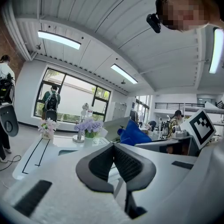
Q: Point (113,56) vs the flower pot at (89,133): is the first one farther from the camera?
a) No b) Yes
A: b)
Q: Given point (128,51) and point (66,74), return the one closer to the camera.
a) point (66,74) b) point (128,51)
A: b)
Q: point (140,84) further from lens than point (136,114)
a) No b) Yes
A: a)
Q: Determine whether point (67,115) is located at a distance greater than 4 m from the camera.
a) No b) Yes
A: a)
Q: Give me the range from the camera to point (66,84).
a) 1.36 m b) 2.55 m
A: b)
